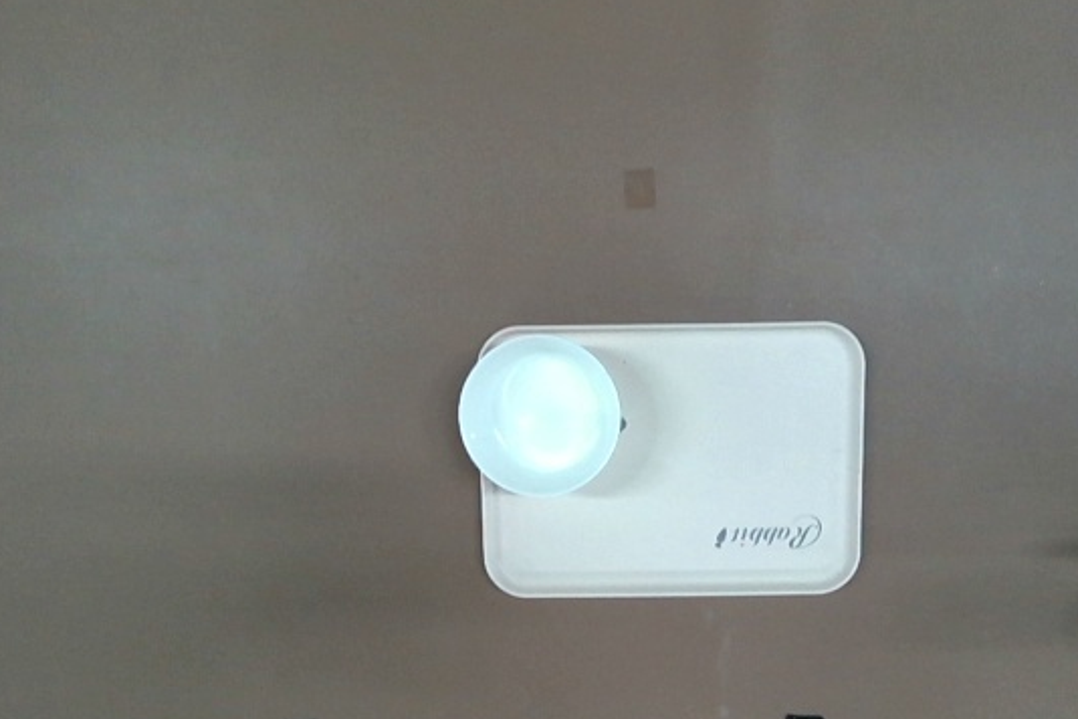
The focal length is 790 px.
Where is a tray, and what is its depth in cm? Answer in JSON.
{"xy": [741, 469], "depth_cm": 63.2}
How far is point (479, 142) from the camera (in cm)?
60.5
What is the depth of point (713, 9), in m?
0.59
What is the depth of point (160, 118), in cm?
60.6
